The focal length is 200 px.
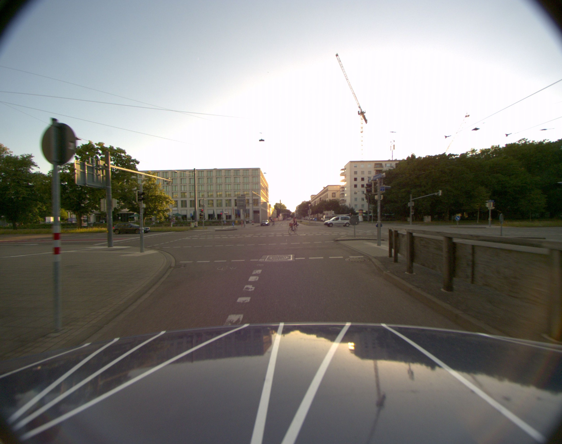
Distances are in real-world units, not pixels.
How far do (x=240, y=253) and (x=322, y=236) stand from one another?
8322 mm

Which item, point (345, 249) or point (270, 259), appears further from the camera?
point (345, 249)

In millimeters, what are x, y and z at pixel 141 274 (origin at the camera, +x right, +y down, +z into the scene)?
(-4442, 1590, 6219)

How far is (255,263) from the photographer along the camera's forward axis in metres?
7.45

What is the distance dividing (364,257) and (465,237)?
38.9 ft

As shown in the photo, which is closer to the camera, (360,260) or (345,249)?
(360,260)

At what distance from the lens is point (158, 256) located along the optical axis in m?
9.88

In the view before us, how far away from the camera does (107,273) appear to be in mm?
6390

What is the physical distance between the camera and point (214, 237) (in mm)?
19244

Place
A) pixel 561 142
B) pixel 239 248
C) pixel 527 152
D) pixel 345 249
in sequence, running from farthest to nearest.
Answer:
1. pixel 527 152
2. pixel 561 142
3. pixel 239 248
4. pixel 345 249

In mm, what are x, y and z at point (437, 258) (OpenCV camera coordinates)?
(2975, 653, 3777)

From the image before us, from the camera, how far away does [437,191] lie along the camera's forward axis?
41196mm

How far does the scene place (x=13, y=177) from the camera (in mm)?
38910

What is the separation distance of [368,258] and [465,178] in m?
49.2

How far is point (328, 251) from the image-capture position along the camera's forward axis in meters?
9.40

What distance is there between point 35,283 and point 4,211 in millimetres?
56315

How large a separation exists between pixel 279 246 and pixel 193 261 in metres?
5.22

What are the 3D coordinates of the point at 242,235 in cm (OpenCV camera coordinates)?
(-413, 115, 2051)

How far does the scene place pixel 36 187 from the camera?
41767 millimetres

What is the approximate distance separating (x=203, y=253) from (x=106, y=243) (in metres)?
12.7

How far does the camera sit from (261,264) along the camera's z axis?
24.2ft

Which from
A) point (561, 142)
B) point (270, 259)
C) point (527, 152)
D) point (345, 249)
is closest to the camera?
point (270, 259)

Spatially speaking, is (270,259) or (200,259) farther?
(200,259)
